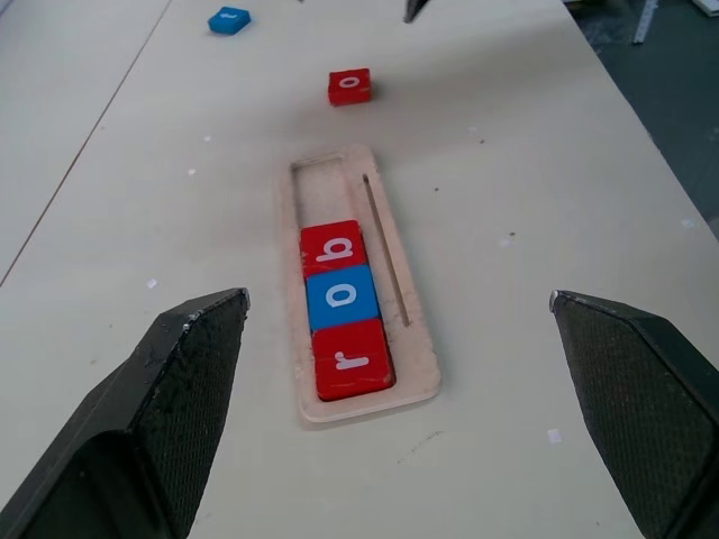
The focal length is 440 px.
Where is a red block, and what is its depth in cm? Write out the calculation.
Position in the image: (353, 365)
Opposite edges: (314, 367), (388, 352)
Size in pixels = sqrt((388 - 314)^2 + (367 - 352)^2) = 76 px
Actual size: about 3.0 cm
Distance from the camera = focal length * actual size / size in pixels = 440 * 3.0 / 76 = 17.4 cm
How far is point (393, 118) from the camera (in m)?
0.281
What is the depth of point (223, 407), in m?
0.085
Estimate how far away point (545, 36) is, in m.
0.321
